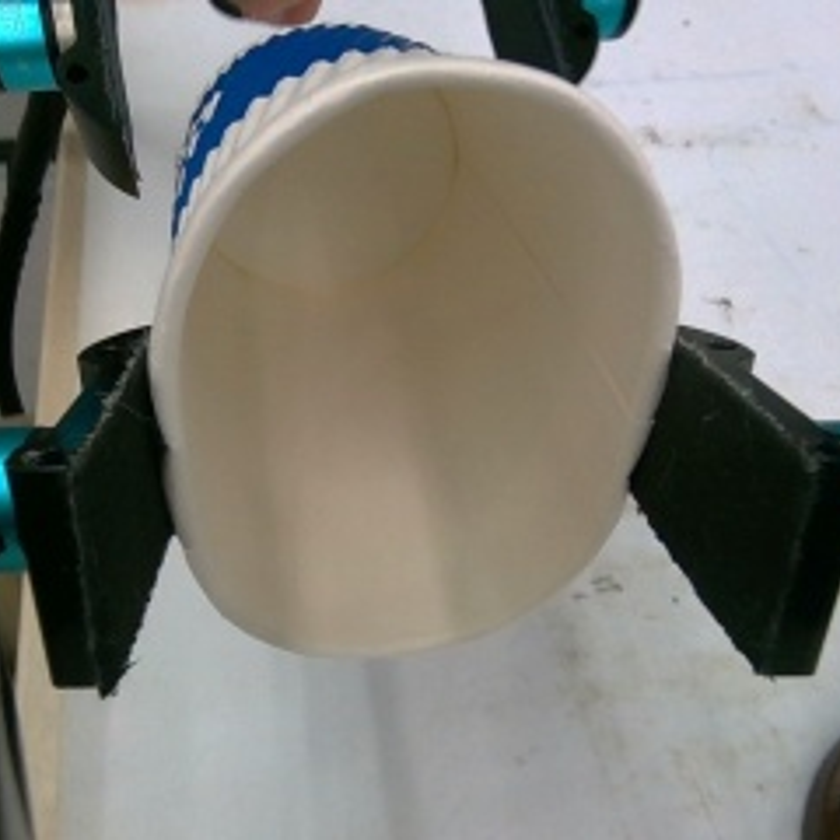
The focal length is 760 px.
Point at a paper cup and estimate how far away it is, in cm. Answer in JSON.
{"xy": [414, 330], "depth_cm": 15.2}
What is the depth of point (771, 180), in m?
0.365
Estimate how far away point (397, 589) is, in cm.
11.5
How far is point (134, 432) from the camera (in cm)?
8.6
